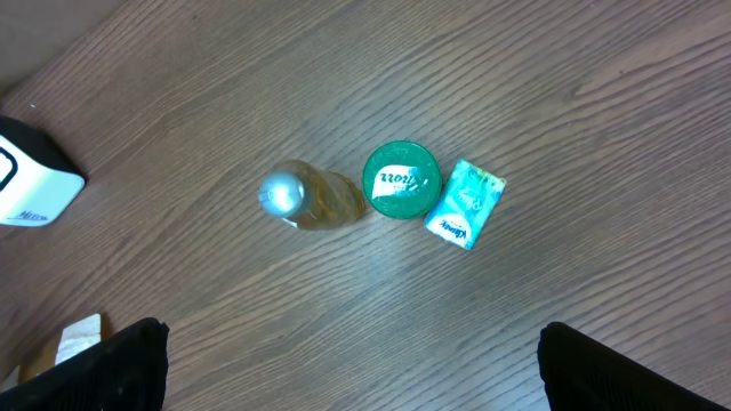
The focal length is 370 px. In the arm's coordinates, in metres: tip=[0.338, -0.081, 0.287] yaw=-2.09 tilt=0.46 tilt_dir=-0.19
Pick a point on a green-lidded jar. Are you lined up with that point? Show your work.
Green-lidded jar: pixel (402, 176)
Going straight down, the gripper lands at: (408, 240)
Error right in the picture ≈ -0.001 m
Error up in the picture ≈ 0.059 m
Picture right, in the arm's axes = (cos(yaw), sin(yaw)) = (cos(-2.09), sin(-2.09)) = (-0.496, -0.868)
Picture up, in the arm's axes = (-sin(yaw), cos(yaw)) = (0.868, -0.496)
Move = error right × picture right + error up × picture up = -0.001 × (-0.496, -0.868) + 0.059 × (0.868, -0.496) = (0.052, -0.028) m
Target = tip + move = (0.338, -0.081) + (0.052, -0.028) = (0.390, -0.109) m
Length of the move = √(0.052² + (-0.028)²) = 0.059 m
Lined up (within 0.02 m)? 0.059 ≥ 0.02, so no
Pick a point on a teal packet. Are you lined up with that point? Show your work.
Teal packet: pixel (458, 216)
Going straight down, the gripper lands at: (408, 240)
Error right in the picture ≈ 0.048 m
Error up in the picture ≈ 0.026 m
Picture right, in the arm's axes = (cos(yaw), sin(yaw)) = (cos(-2.09), sin(-2.09)) = (-0.496, -0.868)
Picture up, in the arm's axes = (-sin(yaw), cos(yaw)) = (0.868, -0.496)
Move = error right × picture right + error up × picture up = 0.048 × (-0.496, -0.868) + 0.026 × (0.868, -0.496) = (-0.001, -0.055) m
Target = tip + move = (0.338, -0.081) + (-0.001, -0.055) = (0.337, -0.136) m
Length of the move = √((-0.001)² + (-0.055)²) = 0.055 m
Lined up (within 0.02 m)? 0.055 ≥ 0.02, so no
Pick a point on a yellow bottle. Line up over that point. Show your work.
Yellow bottle: pixel (308, 195)
Going straight down, the gripper lands at: (408, 240)
Error right in the picture ≈ -0.057 m
Error up in the picture ≈ 0.041 m
Picture right, in the arm's axes = (cos(yaw), sin(yaw)) = (cos(-2.09), sin(-2.09)) = (-0.496, -0.868)
Picture up, in the arm's axes = (-sin(yaw), cos(yaw)) = (0.868, -0.496)
Move = error right × picture right + error up × picture up = -0.057 × (-0.496, -0.868) + 0.041 × (0.868, -0.496) = (0.064, 0.029) m
Target = tip + move = (0.338, -0.081) + (0.064, 0.029) = (0.402, -0.052) m
Length of the move = √(0.064² + 0.029²) = 0.070 m
Lined up to begin with (within 0.02 m)? 0.070 ≥ 0.02, so no
